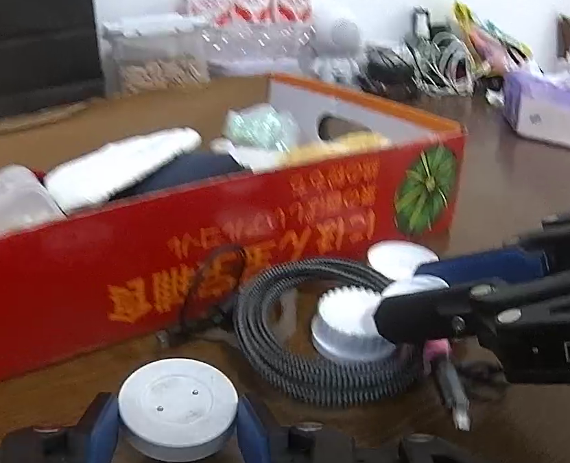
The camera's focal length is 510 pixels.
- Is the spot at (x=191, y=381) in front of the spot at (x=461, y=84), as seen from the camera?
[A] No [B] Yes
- [B] Yes
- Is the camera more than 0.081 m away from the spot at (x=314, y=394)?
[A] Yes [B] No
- [A] Yes
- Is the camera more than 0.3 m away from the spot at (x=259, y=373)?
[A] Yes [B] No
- [B] No
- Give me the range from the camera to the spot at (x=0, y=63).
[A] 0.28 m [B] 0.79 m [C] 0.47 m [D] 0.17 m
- [C] 0.47 m
